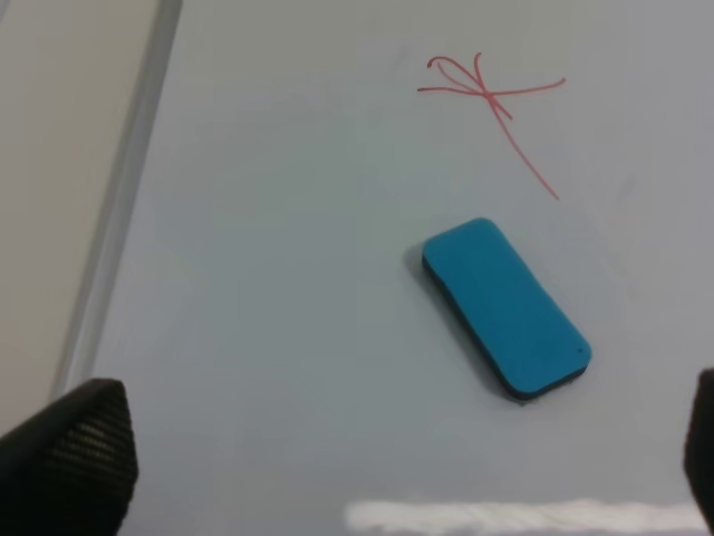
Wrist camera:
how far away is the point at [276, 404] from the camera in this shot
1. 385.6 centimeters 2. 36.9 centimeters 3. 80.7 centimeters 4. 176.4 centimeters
2.
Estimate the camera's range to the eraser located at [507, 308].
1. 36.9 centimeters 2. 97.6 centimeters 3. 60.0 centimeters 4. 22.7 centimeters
1.
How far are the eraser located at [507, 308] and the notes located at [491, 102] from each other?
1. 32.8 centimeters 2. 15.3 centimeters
2.
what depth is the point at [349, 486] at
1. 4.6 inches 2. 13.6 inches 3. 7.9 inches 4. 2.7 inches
2.
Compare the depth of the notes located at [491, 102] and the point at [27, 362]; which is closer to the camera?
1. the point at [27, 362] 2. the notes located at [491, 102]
1.
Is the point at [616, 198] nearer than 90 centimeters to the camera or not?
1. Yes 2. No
1.
